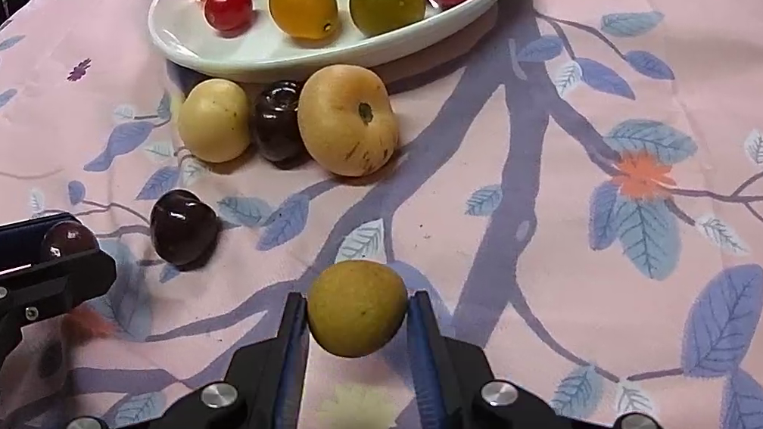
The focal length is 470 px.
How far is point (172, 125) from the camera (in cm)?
24.1
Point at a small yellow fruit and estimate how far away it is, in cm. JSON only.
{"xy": [358, 310], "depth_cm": 10.8}
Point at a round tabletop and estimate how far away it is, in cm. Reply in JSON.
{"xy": [708, 13], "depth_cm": 20.7}
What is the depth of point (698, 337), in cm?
11.8
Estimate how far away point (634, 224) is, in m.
0.15
